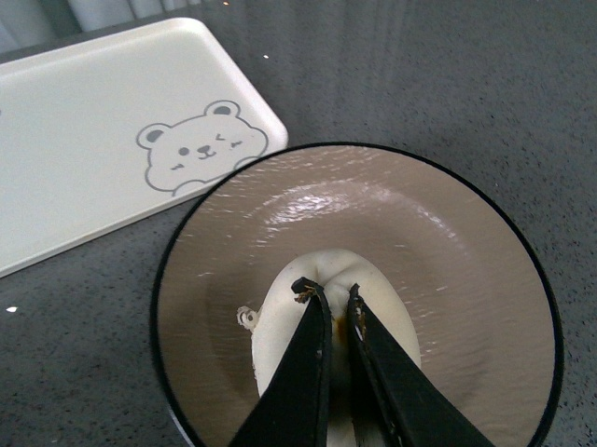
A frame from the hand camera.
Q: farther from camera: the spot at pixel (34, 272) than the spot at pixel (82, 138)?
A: no
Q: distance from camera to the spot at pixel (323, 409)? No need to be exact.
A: approximately 6 cm
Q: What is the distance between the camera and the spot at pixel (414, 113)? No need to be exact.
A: approximately 37 cm
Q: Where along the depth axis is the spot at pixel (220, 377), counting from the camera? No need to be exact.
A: approximately 19 cm
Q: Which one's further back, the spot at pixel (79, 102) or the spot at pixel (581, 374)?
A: the spot at pixel (79, 102)
